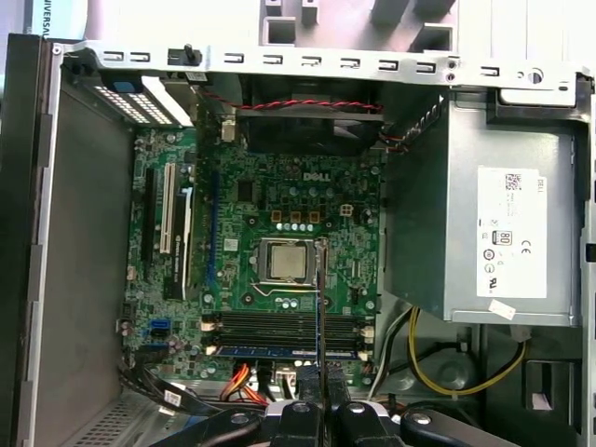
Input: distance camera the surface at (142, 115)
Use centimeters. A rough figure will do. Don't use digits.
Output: thirty-three centimetres
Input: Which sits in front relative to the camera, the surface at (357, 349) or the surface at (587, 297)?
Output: the surface at (587, 297)
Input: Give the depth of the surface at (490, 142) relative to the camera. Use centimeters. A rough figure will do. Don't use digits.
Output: twenty-two centimetres
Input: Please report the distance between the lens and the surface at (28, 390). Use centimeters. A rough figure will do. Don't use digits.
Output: twenty centimetres
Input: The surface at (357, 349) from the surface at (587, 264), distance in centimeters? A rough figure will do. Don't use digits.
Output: twenty centimetres
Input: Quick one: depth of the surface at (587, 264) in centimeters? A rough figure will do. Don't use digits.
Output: twenty-one centimetres
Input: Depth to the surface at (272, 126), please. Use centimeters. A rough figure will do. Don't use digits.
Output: twenty-five centimetres
